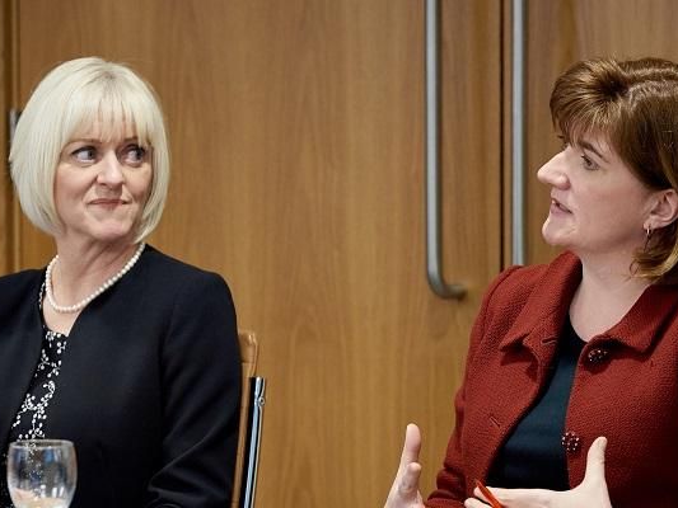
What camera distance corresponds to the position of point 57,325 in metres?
4.58

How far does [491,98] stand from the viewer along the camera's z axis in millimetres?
6058

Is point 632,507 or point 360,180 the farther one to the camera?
point 360,180

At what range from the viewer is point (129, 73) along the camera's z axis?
4635mm

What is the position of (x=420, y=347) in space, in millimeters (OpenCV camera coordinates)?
(179, 205, 6295)

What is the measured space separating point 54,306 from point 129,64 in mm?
2277

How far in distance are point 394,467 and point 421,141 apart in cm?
75

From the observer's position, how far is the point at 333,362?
6.49 m

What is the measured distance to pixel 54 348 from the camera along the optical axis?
450 cm

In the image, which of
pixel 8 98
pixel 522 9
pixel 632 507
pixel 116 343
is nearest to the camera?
pixel 632 507

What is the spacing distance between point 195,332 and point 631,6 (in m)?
1.70

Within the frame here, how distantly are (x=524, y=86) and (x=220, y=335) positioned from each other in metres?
1.69

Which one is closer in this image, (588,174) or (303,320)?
(588,174)

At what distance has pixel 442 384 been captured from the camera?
6267 millimetres

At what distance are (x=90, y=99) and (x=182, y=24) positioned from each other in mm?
2195

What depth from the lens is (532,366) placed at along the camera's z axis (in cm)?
401

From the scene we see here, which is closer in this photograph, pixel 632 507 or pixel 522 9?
pixel 632 507

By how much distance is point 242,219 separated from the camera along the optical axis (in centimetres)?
663

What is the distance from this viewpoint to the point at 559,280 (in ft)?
13.6

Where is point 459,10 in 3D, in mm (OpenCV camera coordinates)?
(255, -515, 6051)

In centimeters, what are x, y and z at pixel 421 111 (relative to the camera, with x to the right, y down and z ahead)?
(18, -31, 619)

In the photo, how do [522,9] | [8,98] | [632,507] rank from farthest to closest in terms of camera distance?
1. [8,98]
2. [522,9]
3. [632,507]

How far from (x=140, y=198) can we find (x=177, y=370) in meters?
0.41
